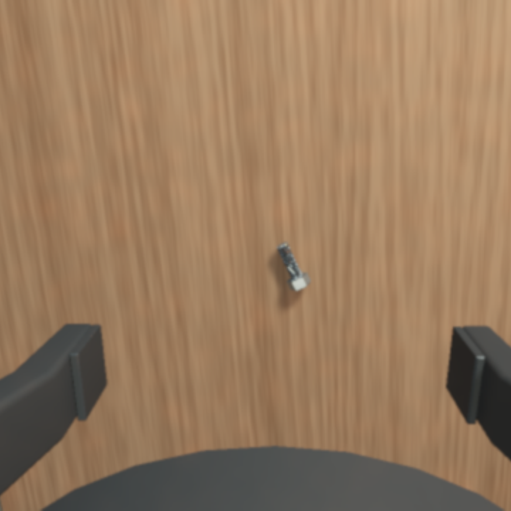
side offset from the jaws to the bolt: 0.8 cm to the right.
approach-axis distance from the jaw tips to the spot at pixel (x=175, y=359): 9.5 cm.
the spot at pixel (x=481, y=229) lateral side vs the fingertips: Right.
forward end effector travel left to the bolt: 9.0 cm.
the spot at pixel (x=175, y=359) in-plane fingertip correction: 5.1 cm to the left, 5.4 cm down.
